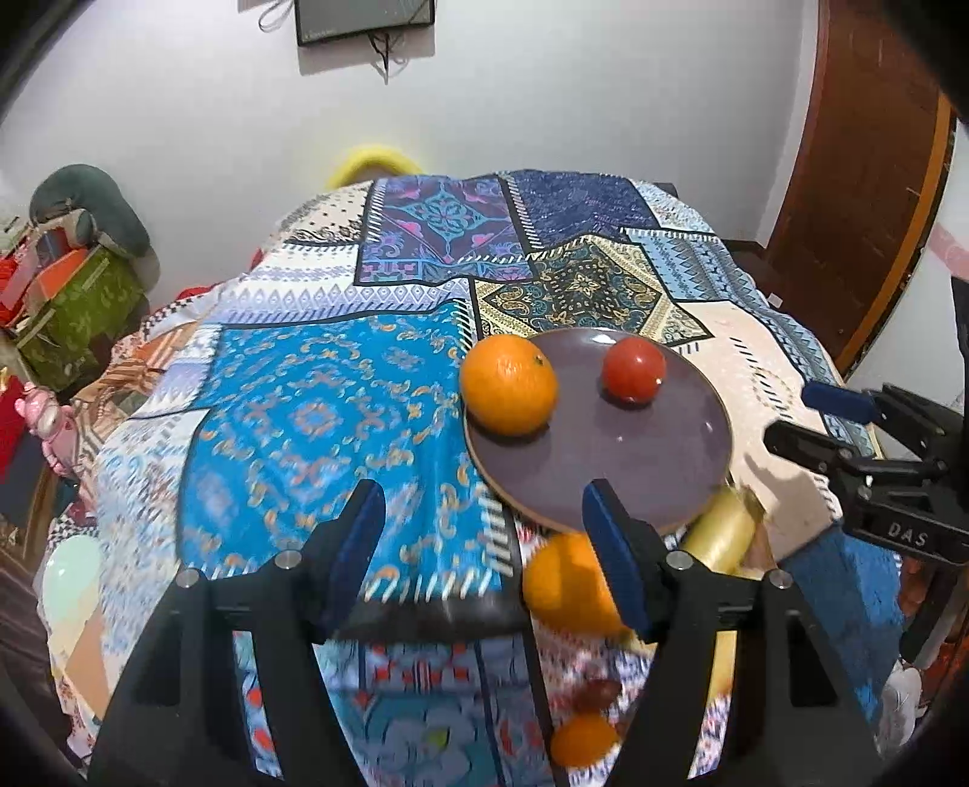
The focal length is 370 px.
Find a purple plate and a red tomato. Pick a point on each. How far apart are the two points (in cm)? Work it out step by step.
Purple plate: at (630, 466), depth: about 23.5 cm
Red tomato: at (633, 368), depth: about 25.1 cm
Gap across the image: about 6.8 cm
Depth gap = 25.1 - 23.5 = 1.6 cm
Distance = sqrt(gap across the image^2 + depth gap^2) = sqrt(6.8^2 + 1.6^2) = 7.0 cm
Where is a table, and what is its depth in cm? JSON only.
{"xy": [315, 424], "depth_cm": 24.3}
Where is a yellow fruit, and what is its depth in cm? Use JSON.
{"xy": [724, 533], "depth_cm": 16.0}
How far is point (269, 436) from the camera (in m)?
0.223
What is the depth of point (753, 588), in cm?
6.1
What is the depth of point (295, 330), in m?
0.320
